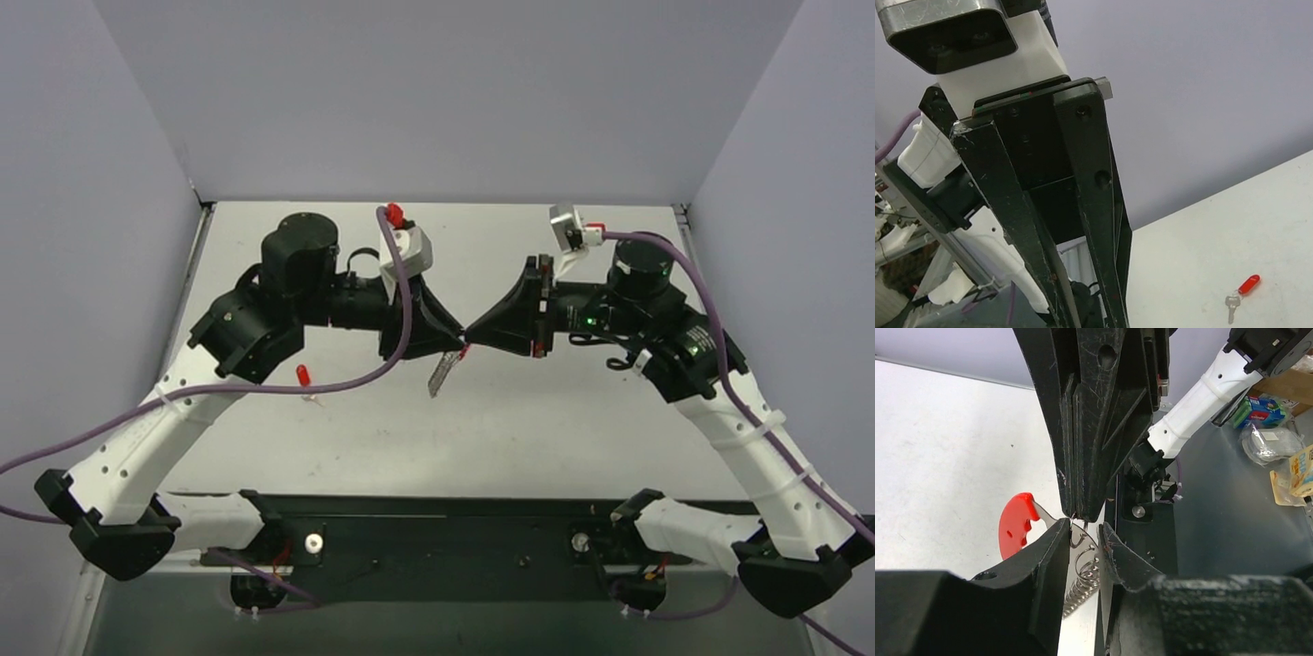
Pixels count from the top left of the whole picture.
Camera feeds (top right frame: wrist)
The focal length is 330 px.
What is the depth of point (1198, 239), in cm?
66.7
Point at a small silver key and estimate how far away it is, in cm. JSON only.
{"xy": [1231, 307], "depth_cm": 52.7}
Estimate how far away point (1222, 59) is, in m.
0.699
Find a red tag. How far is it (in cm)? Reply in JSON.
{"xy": [1248, 285], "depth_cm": 53.1}
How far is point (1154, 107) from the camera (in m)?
0.731
